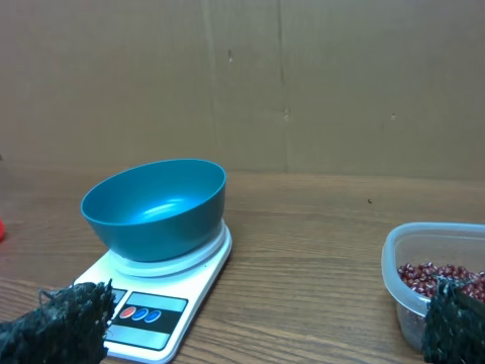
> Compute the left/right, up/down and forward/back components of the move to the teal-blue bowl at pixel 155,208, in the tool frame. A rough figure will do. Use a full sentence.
It's 165 millimetres to the left, 154 millimetres down and 326 millimetres forward.
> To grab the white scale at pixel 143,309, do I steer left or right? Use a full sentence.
With the gripper as reference, the white scale at pixel 143,309 sits to the left.
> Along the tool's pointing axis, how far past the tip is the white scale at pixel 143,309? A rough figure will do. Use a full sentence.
The along-axis distance from the fingertips to the white scale at pixel 143,309 works out to 168 millimetres.
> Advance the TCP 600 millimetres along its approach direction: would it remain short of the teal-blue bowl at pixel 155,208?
no
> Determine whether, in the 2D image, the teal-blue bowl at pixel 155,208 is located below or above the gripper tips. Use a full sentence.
The teal-blue bowl at pixel 155,208 appears above the gripper tips in the 2D image.
